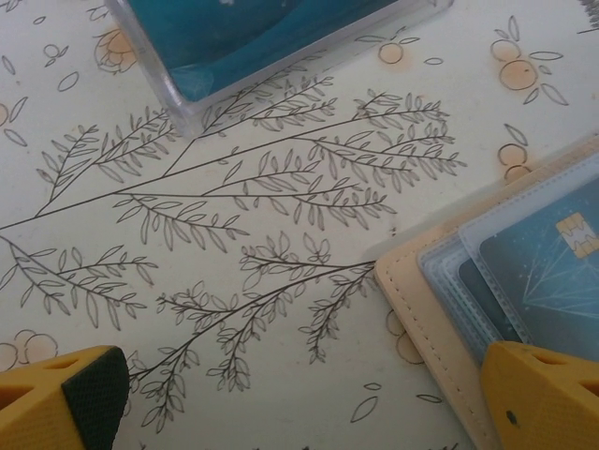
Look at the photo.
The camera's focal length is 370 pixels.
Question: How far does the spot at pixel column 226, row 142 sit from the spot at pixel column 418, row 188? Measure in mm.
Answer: about 62 mm

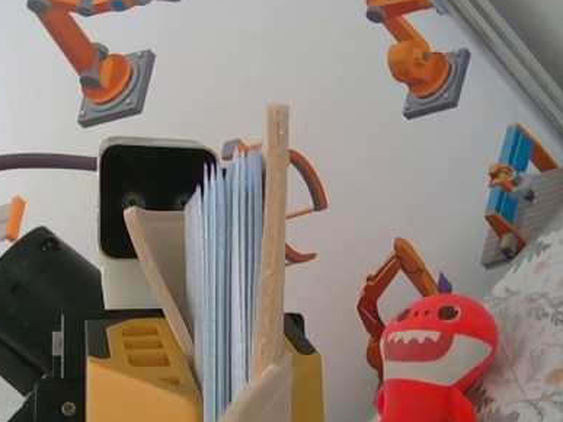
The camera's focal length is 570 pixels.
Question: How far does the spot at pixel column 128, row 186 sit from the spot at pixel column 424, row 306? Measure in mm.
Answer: about 467 mm

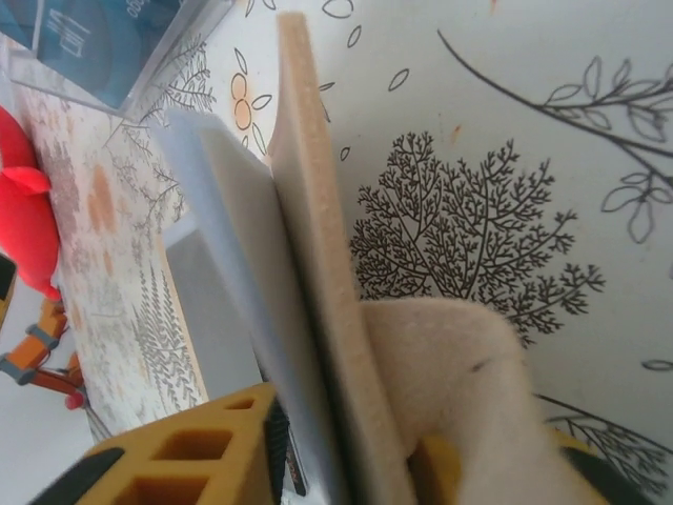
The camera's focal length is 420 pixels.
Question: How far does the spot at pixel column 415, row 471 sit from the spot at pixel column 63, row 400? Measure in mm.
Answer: about 734 mm

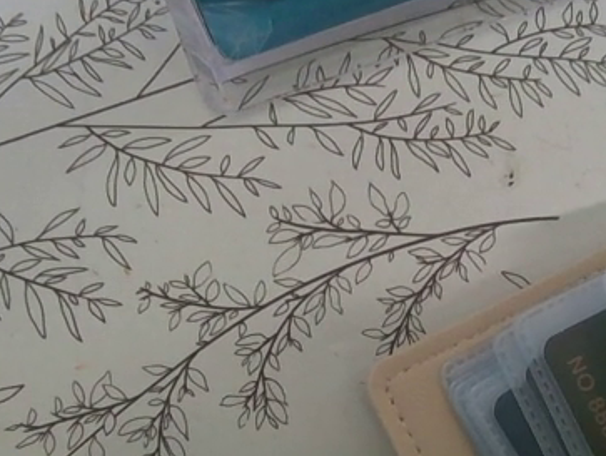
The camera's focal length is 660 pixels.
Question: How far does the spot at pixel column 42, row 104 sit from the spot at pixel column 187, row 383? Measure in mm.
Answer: about 60 mm

